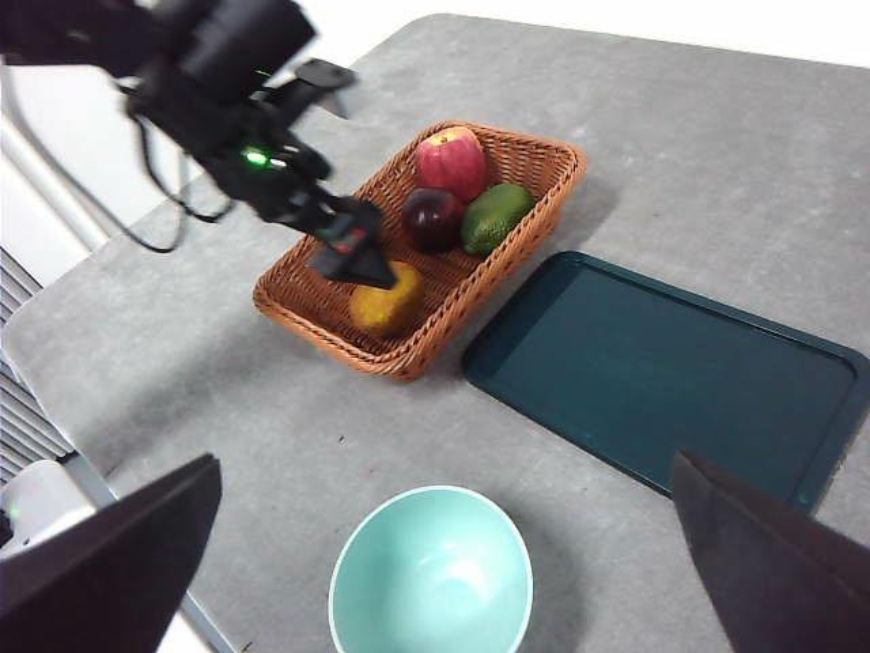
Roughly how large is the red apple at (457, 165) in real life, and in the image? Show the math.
Physical span ≈ 7.1 cm
Endpoints: (416, 171), (487, 162)
Apparent span = √((487 - 416)² + (171 - 162)²) = 72 px
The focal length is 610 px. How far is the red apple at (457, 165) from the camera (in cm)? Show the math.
Distance = focal length · physical span / apparent span = 610 · 7.1 / 72 = 60.2 cm
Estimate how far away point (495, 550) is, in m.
0.387
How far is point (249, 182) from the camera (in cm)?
41.1
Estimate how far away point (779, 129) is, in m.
0.604
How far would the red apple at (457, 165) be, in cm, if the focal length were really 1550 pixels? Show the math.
Distance = focal length · physical span / apparent span = 1550 · 7.1 / 72 = 152.8 cm
